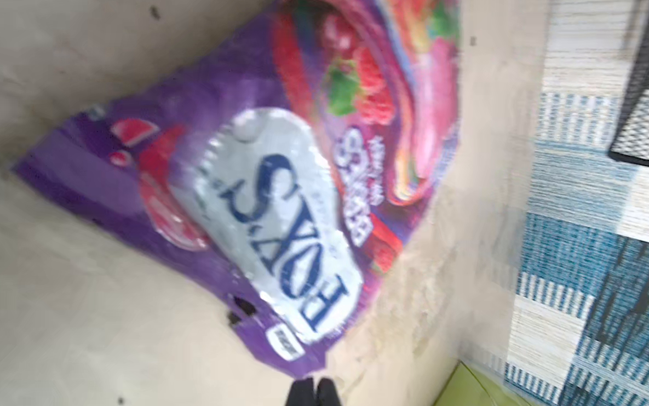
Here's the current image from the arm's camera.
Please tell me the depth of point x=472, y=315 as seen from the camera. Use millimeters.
439 mm
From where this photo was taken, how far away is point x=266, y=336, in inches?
4.9 in
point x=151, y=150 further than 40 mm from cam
Yes
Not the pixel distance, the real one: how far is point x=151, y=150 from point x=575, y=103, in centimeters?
50.4 cm
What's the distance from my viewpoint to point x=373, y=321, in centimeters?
22.8 cm
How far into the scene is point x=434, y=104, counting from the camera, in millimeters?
137 mm
